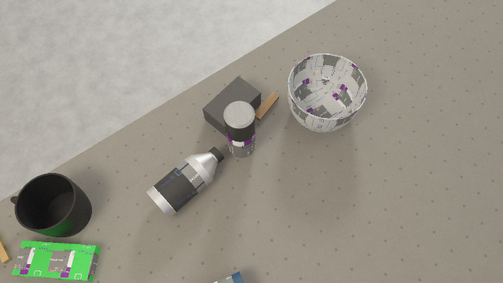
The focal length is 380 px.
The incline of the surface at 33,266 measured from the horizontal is 0 degrees.
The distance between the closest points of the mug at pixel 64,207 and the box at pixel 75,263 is 0.4 in.
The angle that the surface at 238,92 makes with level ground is 0 degrees.
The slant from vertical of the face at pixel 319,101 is 90 degrees.
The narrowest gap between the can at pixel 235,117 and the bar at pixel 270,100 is 1.6 in.
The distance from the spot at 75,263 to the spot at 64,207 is 4.5 in.
